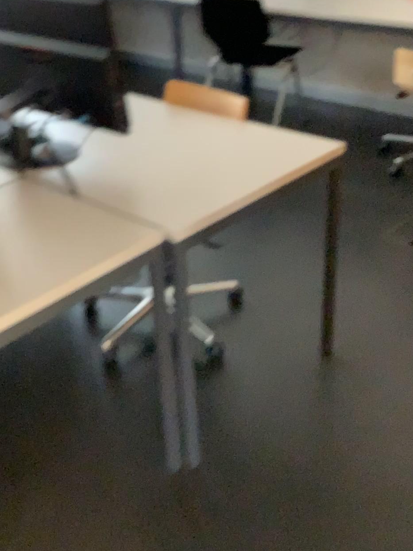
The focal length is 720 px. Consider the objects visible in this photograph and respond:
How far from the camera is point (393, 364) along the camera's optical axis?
2.36 m

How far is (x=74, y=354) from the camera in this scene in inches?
96.4

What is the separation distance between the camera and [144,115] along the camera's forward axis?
2385mm

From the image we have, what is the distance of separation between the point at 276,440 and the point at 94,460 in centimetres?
52

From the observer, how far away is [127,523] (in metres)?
1.85

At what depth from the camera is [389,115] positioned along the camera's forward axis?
172 inches

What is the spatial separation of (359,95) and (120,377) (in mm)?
2918

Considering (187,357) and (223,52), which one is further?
(223,52)

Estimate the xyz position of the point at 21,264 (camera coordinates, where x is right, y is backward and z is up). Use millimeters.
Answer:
(-398, -1527, 23)

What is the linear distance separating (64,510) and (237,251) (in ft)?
4.58

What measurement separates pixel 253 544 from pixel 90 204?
2.99ft

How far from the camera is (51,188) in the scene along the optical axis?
187 centimetres

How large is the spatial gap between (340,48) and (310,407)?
3017 mm

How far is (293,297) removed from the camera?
2.73 metres

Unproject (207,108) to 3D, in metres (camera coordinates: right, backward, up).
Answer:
(0.00, -2.41, 0.57)

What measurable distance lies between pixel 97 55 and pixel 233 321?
1.11 m

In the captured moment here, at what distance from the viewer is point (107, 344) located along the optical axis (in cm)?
243

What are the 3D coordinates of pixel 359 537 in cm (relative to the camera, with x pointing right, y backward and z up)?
(37, -181, -63)

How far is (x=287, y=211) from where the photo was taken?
3369mm
